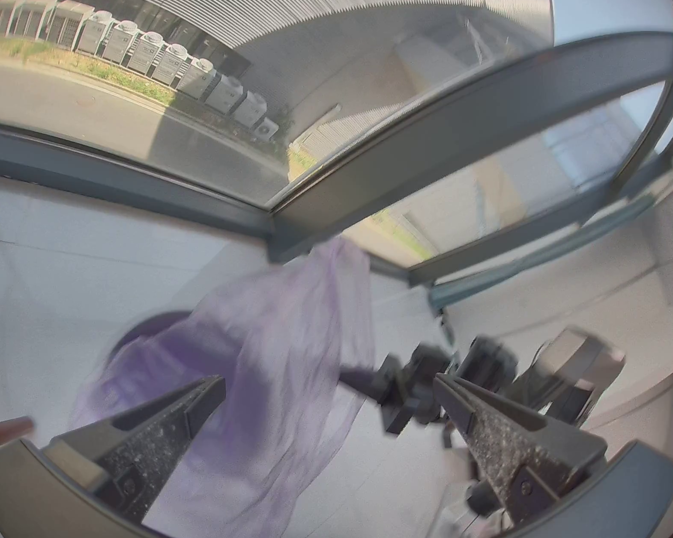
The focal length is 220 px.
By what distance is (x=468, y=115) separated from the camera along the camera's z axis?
38.1 cm

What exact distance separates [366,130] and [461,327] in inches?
106.69

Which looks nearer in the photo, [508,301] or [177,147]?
[177,147]

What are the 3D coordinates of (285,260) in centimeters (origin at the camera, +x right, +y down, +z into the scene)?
(-16.2, -2.6, 69.8)

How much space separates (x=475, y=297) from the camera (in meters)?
2.440

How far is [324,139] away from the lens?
0.510 m

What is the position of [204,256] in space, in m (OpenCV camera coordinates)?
(-0.337, -0.033, 0.514)

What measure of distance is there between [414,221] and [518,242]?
1.063 m

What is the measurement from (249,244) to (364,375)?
1.793 ft

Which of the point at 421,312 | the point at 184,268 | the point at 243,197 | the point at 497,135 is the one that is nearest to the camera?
the point at 497,135

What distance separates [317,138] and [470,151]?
1.149 feet

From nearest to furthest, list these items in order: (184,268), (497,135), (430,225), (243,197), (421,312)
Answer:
(497,135)
(184,268)
(243,197)
(430,225)
(421,312)

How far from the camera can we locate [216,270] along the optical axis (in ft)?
1.748

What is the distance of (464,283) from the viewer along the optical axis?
225.5 cm

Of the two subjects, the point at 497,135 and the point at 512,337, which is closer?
the point at 497,135

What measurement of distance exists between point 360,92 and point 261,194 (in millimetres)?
391

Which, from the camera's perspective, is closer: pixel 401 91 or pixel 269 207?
pixel 401 91

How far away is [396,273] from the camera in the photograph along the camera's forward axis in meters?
1.662

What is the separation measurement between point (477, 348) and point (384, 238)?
3.302 ft

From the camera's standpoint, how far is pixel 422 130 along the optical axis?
0.439 meters

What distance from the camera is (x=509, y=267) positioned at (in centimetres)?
200.0

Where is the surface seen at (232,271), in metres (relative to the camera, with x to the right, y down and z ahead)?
(-0.283, 0.008, 0.571)

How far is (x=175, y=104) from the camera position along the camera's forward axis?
313mm
